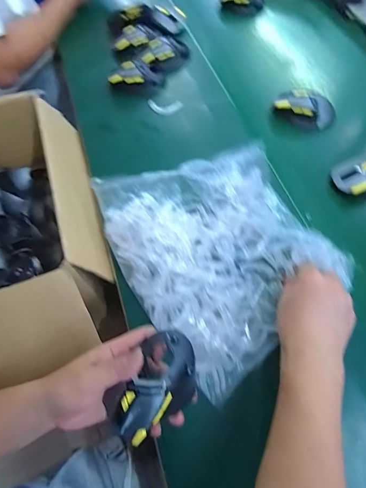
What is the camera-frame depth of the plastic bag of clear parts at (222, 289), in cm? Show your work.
Opposite edges: (93, 178), (248, 374)
Actual size parallel to the image plane ~ 35.7 cm
Size in pixels = sqrt((248 - 93)**2 + (374 - 178)**2) = 250 px
Focal length ~ 320 px
Depth = focal length * actual size / size in pixels = 320 * 35.7 / 250 = 45.7 cm
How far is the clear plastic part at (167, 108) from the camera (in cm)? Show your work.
Opposite edges: (147, 104), (183, 105)
Actual size parallel to the image plane ~ 7.1 cm
Size in pixels = sqrt((183 - 147)**2 + (105 - 104)**2) = 36 px
Depth = focal length * actual size / size in pixels = 320 * 7.1 / 36 = 63.1 cm
